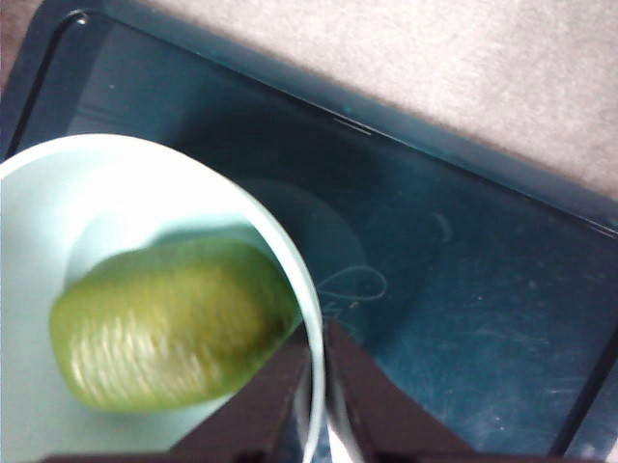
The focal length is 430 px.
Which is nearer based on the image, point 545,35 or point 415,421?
point 415,421

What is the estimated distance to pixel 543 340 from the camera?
0.15 meters

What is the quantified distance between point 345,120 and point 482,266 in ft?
0.24

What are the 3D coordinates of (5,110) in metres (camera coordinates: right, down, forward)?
(-0.136, -0.052, 0.190)

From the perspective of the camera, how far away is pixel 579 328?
0.15 m

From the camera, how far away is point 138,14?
177 millimetres

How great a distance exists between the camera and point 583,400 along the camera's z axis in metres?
0.15

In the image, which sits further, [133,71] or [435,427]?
[133,71]

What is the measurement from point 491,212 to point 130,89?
15.0 centimetres

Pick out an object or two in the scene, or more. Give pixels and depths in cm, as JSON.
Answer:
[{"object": "bowl", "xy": [88, 193], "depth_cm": 14.0}, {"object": "avocado", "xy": [175, 323], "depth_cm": 11.7}]

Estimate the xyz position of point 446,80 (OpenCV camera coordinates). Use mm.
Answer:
(47, -55, 159)

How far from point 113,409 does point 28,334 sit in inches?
1.92

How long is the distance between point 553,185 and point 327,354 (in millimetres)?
101

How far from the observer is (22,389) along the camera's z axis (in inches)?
5.80

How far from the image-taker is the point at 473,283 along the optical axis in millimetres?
157

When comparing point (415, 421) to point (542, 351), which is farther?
point (542, 351)

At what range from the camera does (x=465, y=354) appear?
158 millimetres

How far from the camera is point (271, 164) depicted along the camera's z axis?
170 mm
